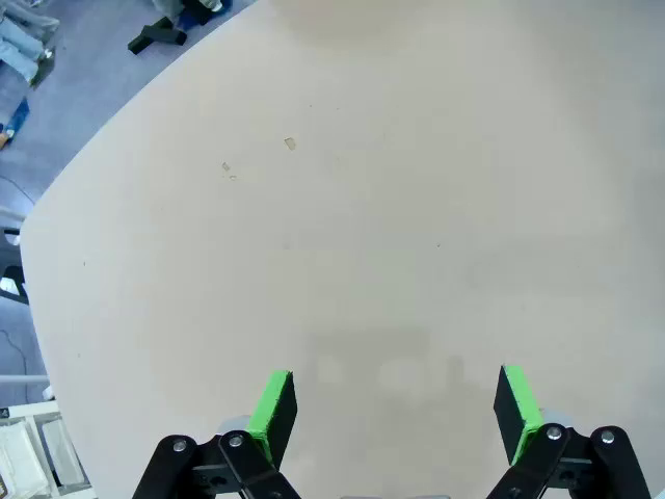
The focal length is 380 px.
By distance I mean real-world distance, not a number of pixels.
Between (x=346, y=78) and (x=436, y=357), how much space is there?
0.219 m

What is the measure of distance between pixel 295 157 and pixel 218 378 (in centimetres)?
17.8

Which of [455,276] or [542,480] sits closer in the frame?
[542,480]

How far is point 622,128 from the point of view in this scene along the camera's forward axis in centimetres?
21.0

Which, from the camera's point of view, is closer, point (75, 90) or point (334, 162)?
point (334, 162)

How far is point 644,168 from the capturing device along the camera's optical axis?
201 millimetres

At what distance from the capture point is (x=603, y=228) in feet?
0.679

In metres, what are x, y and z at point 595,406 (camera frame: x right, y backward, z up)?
(0.174, -0.189, -0.100)

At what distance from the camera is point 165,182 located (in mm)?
311

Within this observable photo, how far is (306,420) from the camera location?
9.53 inches

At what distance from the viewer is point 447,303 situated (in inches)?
9.06

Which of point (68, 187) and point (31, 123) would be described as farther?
point (31, 123)

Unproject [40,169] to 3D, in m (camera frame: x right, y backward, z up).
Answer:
(-1.806, -1.789, 0.523)

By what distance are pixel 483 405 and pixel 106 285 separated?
0.333 metres

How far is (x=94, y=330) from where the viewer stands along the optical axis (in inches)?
12.19

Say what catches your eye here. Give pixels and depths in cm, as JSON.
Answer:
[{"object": "bare tan table", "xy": [364, 208], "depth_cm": 25.6}]

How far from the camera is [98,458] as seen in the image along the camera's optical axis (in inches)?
11.32

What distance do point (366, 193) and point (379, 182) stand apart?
1.2cm
